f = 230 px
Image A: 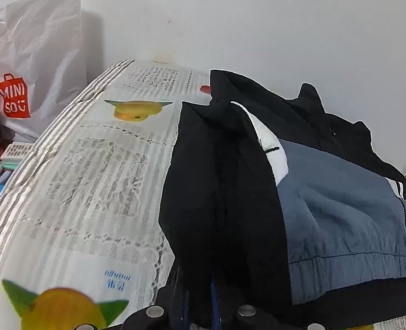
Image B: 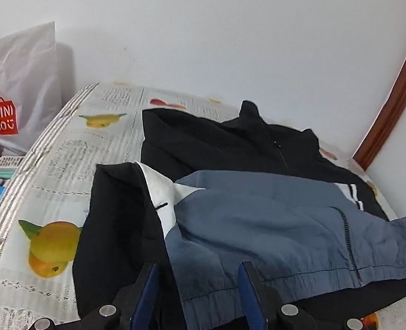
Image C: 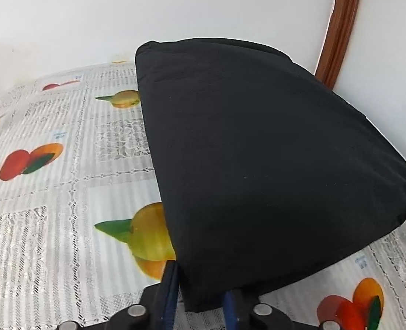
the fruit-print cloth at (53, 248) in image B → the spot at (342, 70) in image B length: 80.2 centimeters
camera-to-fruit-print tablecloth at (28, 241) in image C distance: 16.6 centimeters
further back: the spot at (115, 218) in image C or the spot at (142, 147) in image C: the spot at (142, 147) in image C
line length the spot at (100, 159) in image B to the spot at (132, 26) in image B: 37.4 centimeters
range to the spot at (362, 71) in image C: 45.4 centimeters
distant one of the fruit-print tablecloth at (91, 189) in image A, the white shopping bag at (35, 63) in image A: the white shopping bag
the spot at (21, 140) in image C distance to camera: 28.5 centimeters
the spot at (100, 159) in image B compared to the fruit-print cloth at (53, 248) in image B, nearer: the fruit-print cloth at (53, 248) in image B
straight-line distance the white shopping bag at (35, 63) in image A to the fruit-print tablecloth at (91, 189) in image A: 31.8 centimeters
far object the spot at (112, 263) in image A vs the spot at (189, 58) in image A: the spot at (189, 58) in image A
